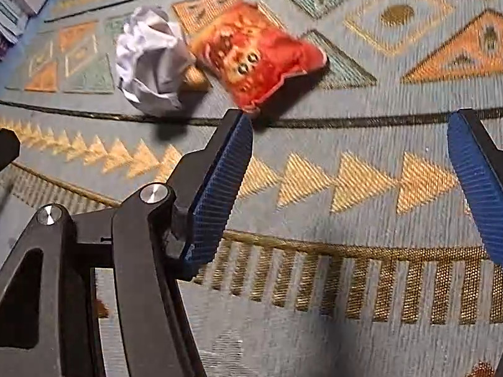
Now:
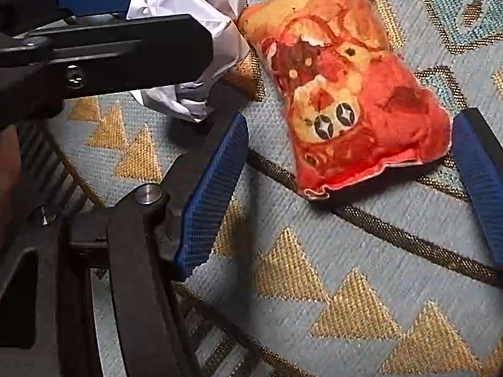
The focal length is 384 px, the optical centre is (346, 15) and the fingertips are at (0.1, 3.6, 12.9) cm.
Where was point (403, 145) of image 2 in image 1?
[290, 63]
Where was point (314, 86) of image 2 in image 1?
[233, 53]
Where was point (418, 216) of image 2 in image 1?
[320, 107]
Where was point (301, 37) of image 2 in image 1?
[220, 34]
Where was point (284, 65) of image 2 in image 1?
[215, 52]
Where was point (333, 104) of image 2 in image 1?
[245, 55]
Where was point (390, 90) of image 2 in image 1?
[274, 39]
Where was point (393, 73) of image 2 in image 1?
[276, 33]
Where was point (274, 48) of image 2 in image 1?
[208, 47]
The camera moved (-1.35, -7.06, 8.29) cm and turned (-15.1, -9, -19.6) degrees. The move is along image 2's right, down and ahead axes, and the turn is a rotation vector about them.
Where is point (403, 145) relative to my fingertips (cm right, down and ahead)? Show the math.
In image 1: (290, 63)
Lens distortion: small
With the camera's turn undone = (290, 63) rotated by (15.1, 9, 19.6) degrees = (354, -48)
Shift in y = -48 - 145 = -193 px
Pixels from centre = -48 - 15 = -63 px
Depth = (focal length * move down - pixels from centre * move ahead) / shift = (384 * (-7.06) - (-63) * 8.29) / (-193) = (-2711.04 - (-522.27)) / (-193) = -2188.77 / (-193) = 11.3 cm
Right of the camera: about 1.8 cm
Down from the camera: about 4.0 cm
Offset = (right, down, depth) - fingertips = (1.8, 4.0, 11.3) - (0.1, 3.6, 12.9) = (1.7, 0.4, -1.6) cm
Would closing now pinch that exact spot? yes
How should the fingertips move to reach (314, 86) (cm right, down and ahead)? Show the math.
In image 1: (233, 53)
Lens distortion: small
With the camera's turn undone = (233, 53) rotated by (15.1, 9, 19.6) degrees = (305, -76)
Shift in y = -76 - 86 = -162 px
Pixels from centre = -76 - 15 = -91 px
Depth = (focal length * move down - pixels from centre * move ahead) / shift = (384 * (-7.06) - (-91) * 8.29) / (-162) = (-2711.04 - (-754.39)) / (-162) = -1956.65 / (-162) = 12.1 cm
Right of the camera = (x - centre x) * depth / focal length = (314 - 346) * 12.1 / 384 = -1.0 cm
Down from the camera = (y - centre y) * depth / focal length = (86 - 15) * 12.1 / 384 = 2.2 cm
Offset = (right, down, depth) - fingertips = (-1.0, 2.2, 12.1) - (0.1, 3.6, 12.9) = (-1.1, -1.4, -0.8) cm
Would closing now pinch that exact spot? maybe
